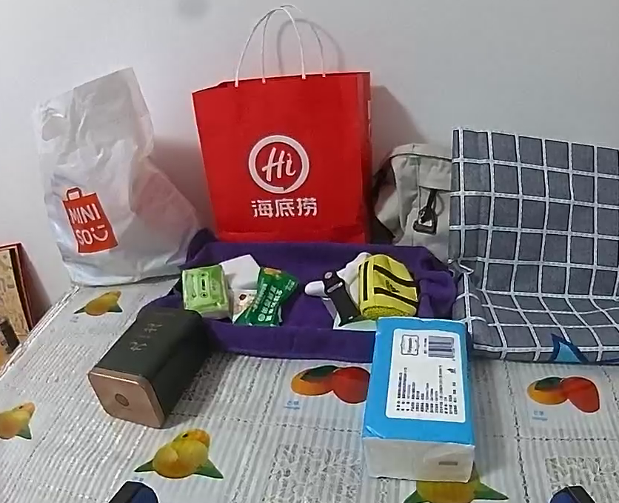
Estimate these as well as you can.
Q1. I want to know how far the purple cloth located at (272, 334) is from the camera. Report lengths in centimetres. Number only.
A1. 48.9

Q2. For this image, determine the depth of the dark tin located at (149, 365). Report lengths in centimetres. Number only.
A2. 41.5

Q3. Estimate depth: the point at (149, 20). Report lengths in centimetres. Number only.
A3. 67.9

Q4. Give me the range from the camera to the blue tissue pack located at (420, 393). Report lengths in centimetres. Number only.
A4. 35.4

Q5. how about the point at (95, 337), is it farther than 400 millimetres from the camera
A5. Yes

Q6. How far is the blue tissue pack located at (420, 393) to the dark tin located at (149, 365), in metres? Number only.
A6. 0.255

